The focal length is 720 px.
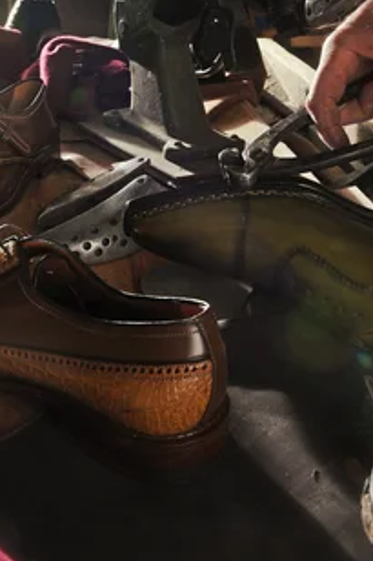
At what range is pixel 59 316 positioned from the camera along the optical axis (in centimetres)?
67

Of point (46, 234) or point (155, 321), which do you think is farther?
point (46, 234)

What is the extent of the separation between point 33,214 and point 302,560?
659 mm

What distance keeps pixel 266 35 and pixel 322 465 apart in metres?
2.01

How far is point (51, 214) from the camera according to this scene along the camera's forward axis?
0.99 metres

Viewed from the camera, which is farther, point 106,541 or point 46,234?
point 46,234

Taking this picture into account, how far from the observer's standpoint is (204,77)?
4.89 ft

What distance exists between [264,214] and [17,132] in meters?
0.46

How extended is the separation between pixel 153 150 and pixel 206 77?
0.32 meters

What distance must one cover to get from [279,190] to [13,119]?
0.47 metres

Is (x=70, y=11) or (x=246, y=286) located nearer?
(x=246, y=286)

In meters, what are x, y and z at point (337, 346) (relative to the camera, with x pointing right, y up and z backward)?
(0.17, -0.07, -0.81)

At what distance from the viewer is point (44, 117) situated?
113cm

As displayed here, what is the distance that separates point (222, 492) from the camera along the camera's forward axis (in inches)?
24.9

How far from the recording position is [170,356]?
62 cm

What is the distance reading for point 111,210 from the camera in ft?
3.14

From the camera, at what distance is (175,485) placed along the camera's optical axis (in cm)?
64

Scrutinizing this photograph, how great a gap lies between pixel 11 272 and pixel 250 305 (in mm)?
310

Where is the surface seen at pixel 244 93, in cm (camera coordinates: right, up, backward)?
(12, 39, -148)

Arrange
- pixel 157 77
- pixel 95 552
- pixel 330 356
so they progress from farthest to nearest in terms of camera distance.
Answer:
pixel 157 77 > pixel 330 356 > pixel 95 552

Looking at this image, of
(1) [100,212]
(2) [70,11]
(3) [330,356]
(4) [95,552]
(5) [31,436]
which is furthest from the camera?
(2) [70,11]

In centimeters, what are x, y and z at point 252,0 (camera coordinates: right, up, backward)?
(13, 53, -132)

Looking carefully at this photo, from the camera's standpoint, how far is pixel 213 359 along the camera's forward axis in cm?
63
